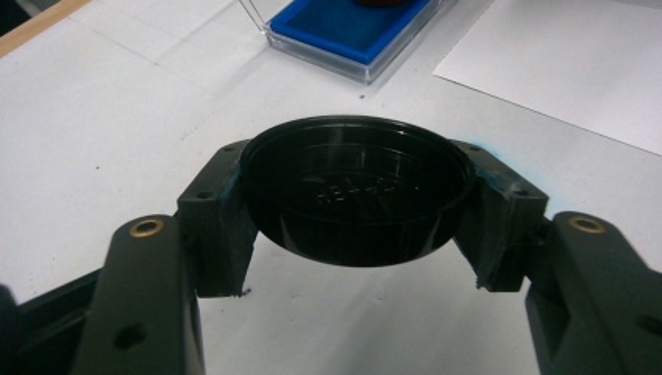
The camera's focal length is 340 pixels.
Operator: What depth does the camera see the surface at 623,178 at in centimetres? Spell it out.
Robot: Fifteen centimetres
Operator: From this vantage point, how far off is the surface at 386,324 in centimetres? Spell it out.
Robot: Thirteen centimetres
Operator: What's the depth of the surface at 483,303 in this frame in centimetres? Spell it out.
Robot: Thirteen centimetres
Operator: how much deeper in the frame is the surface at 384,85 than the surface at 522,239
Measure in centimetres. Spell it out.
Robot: Twelve centimetres
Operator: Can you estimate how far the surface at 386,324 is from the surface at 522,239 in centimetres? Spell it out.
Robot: Seven centimetres
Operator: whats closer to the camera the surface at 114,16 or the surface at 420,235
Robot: The surface at 420,235
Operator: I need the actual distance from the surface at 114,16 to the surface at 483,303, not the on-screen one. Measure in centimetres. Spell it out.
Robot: Thirty-seven centimetres
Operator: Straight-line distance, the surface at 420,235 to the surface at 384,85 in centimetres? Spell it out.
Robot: Fifteen centimetres
